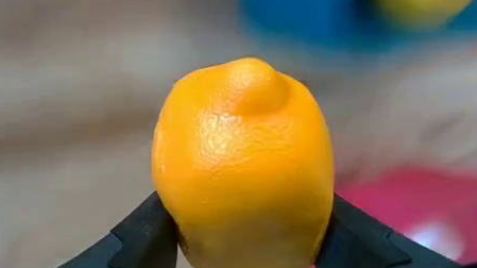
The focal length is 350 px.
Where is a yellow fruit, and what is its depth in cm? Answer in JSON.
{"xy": [242, 161], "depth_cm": 7.3}
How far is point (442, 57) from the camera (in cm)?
27.5
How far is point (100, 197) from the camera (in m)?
0.17
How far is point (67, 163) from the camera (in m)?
0.16
